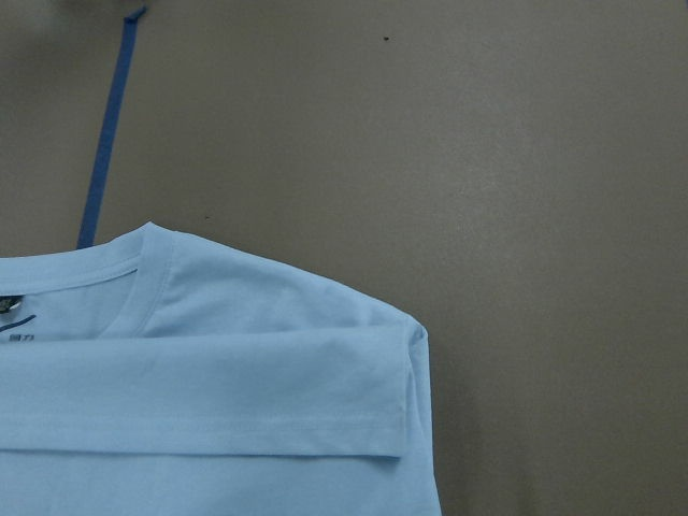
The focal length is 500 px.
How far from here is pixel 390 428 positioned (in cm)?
25.7

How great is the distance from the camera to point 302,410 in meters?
0.266

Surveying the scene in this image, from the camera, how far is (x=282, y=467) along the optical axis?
25.9 centimetres

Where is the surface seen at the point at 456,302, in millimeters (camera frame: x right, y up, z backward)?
(64, -27, -285)

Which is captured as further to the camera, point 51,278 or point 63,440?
point 51,278

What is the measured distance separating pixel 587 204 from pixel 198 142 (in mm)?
249

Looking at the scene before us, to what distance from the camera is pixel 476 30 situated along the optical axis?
0.349m

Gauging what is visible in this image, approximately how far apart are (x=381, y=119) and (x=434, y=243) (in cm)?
9.3

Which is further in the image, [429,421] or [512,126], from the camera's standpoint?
[512,126]

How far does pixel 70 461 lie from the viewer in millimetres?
265

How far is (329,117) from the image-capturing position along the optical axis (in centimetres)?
33.0

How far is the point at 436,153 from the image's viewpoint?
31.8cm

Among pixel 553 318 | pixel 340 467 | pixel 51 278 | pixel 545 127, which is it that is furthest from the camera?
pixel 545 127

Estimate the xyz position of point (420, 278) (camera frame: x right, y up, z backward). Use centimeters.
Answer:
(4.4, -1.3, -29.0)

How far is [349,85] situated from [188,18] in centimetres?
13.3

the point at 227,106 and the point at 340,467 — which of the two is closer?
the point at 340,467

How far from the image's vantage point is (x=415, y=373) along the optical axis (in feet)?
0.867

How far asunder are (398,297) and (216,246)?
0.372ft

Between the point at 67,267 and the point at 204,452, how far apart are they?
14.1 cm

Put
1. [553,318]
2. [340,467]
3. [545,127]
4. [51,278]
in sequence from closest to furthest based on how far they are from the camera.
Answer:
[340,467]
[553,318]
[51,278]
[545,127]

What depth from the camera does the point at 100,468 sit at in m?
0.263

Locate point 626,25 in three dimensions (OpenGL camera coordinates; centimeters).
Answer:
(19.6, 16.1, -34.5)

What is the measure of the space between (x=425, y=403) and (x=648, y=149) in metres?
0.214
